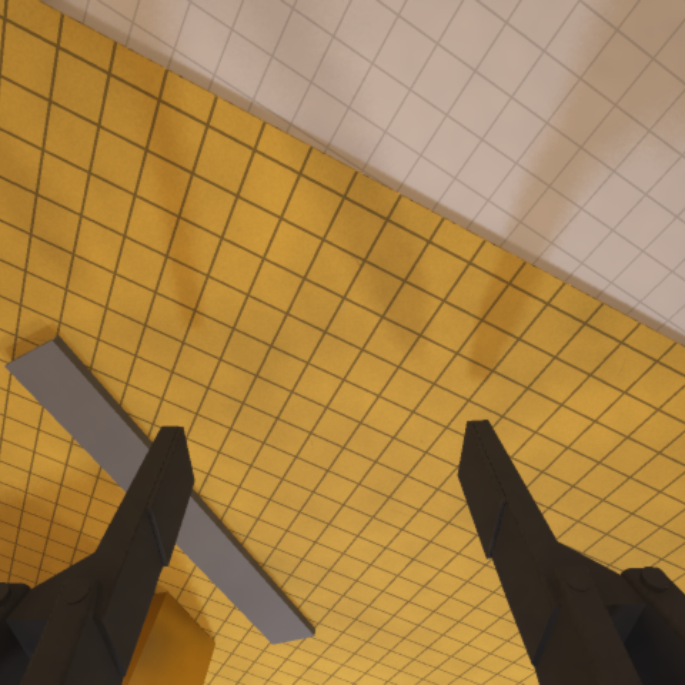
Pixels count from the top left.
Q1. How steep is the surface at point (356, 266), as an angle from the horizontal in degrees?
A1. 0 degrees.

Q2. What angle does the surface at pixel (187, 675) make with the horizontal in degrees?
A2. 90 degrees.

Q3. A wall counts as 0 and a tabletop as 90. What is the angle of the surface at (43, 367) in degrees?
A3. 90 degrees.

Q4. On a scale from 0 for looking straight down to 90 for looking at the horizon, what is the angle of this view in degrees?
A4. 29 degrees.

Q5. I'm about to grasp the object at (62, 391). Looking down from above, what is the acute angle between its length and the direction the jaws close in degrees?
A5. 62 degrees.

